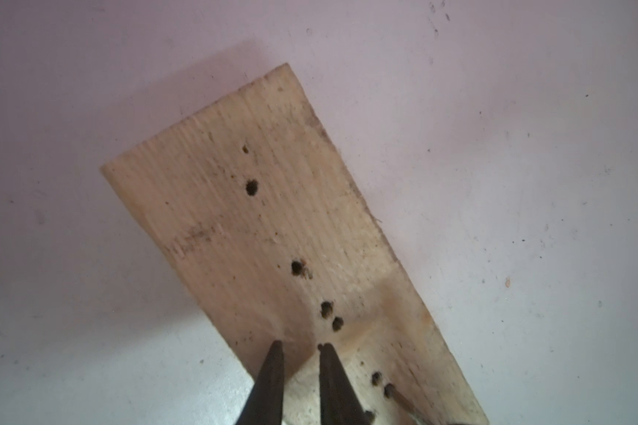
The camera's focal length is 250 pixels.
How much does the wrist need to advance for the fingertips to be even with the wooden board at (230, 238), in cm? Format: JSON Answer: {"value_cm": 1.9}
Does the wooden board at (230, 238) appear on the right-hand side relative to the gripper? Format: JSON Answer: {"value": false}
